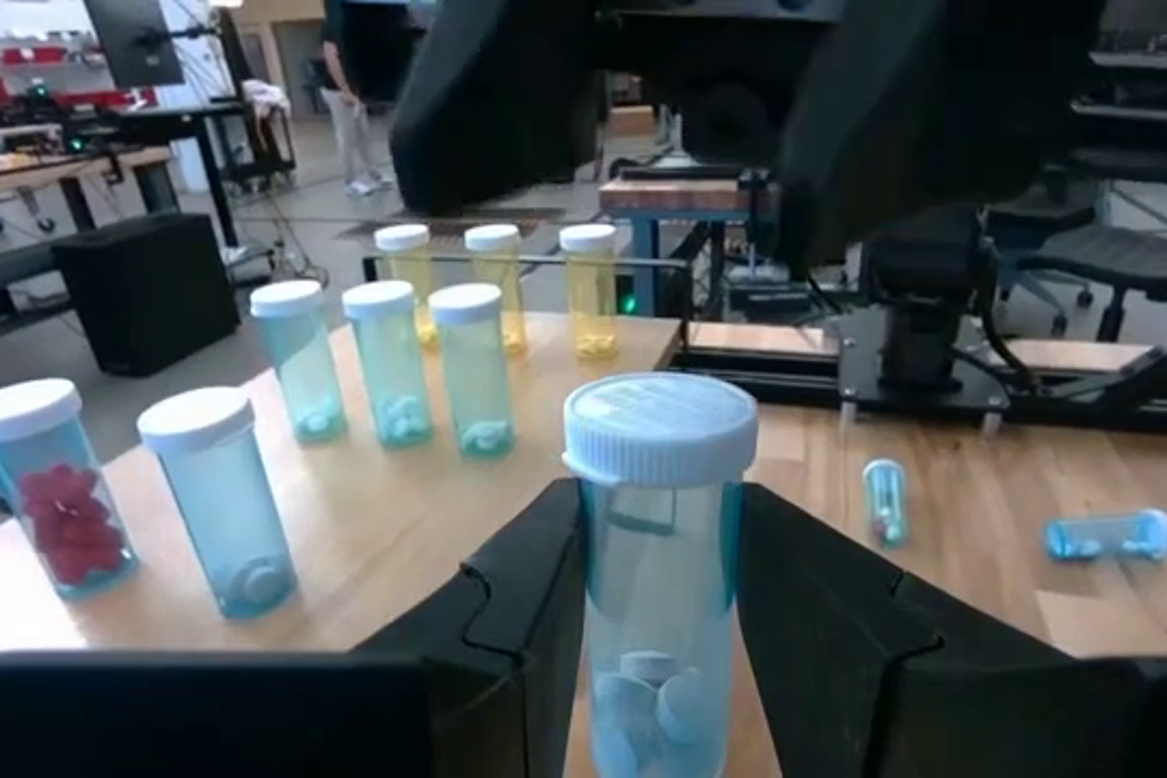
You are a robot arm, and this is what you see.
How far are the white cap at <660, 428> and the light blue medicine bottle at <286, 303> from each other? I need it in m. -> Roughly 0.215 metres.
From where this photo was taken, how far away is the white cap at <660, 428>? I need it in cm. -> Roughly 9.4 centimetres.
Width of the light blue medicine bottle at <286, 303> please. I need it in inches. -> Roughly 0.9 inches.
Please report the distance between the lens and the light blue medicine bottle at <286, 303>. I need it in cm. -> Roughly 26.3 centimetres.
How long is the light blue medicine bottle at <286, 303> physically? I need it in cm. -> Roughly 6.4 centimetres.
